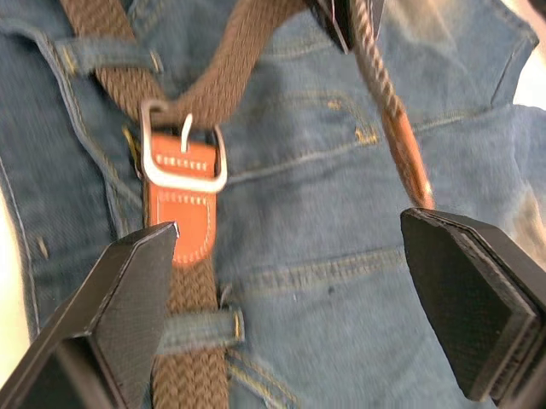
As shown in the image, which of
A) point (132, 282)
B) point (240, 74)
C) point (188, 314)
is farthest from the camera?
point (240, 74)

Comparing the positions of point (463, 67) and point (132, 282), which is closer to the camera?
point (132, 282)

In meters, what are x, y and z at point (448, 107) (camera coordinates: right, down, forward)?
(0.132, -0.071, 0.253)

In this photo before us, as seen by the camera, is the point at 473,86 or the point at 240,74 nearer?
the point at 240,74

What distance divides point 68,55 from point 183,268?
109 millimetres

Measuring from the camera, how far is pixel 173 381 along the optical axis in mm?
127

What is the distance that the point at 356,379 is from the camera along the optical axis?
0.174 metres

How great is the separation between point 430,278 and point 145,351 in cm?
6.8

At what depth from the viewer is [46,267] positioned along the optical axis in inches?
5.28

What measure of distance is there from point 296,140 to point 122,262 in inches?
5.52

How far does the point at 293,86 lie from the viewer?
0.666ft

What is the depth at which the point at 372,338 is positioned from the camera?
7.25 inches

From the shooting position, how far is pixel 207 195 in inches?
6.02

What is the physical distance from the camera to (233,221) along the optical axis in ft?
0.547

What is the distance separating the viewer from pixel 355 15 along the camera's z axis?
125 millimetres

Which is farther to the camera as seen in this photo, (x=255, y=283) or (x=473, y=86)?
(x=473, y=86)

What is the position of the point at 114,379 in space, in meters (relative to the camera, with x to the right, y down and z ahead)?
(-0.030, 0.033, 0.063)

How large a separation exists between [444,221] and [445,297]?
0.060 feet

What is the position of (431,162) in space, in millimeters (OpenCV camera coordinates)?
(110, -28, 233)

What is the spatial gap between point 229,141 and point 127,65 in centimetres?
5.9

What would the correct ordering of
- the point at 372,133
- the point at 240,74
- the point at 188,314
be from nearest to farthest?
1. the point at 188,314
2. the point at 240,74
3. the point at 372,133

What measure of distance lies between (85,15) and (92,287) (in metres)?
0.150

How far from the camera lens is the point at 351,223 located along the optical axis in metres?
0.198
